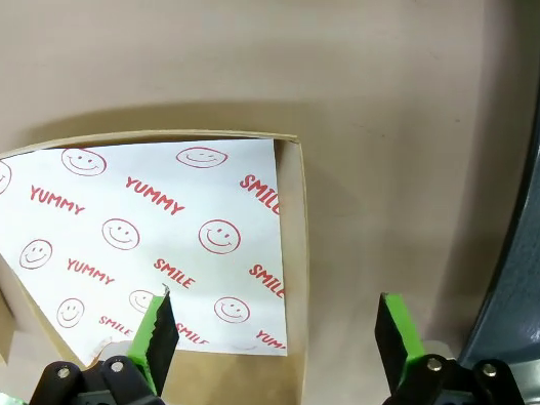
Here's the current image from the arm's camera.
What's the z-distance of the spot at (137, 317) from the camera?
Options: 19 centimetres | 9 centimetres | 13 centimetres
19 centimetres

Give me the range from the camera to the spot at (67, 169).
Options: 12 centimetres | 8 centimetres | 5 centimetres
12 centimetres

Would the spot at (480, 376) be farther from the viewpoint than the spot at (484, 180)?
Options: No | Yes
No

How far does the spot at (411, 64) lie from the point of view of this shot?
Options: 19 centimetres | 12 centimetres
12 centimetres

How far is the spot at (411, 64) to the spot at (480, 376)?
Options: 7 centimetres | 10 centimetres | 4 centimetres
10 centimetres

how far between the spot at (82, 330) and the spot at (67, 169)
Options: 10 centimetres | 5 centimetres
10 centimetres

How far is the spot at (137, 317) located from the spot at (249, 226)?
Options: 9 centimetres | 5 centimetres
9 centimetres

